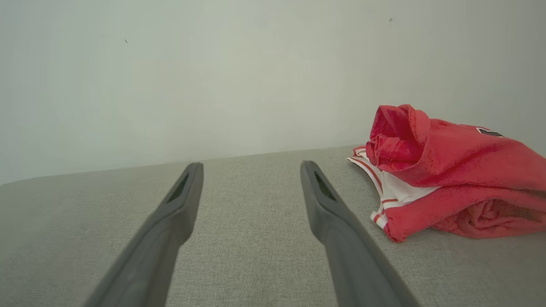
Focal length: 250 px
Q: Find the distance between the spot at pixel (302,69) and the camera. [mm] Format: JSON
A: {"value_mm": 556}
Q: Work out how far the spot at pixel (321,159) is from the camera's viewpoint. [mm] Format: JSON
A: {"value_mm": 414}
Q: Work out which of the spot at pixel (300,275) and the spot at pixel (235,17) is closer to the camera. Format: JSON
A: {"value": "spot at pixel (300,275)"}
